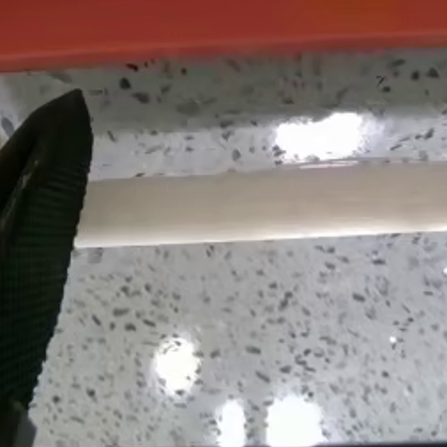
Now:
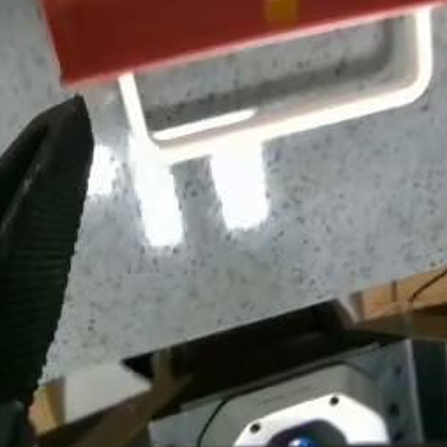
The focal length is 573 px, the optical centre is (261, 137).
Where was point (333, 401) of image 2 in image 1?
out of view
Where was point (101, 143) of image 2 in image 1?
out of view
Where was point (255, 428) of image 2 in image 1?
out of view
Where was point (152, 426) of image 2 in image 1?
out of view
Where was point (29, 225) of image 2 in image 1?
on the gripper
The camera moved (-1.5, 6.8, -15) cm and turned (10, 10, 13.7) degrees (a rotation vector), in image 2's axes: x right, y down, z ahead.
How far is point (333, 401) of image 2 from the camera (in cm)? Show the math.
Match in image 1: out of view, so can't triangulate
Depth ≈ 41.2 cm
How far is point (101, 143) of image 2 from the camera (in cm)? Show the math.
Match in image 1: out of view, so can't triangulate
Depth ≈ 28.2 cm
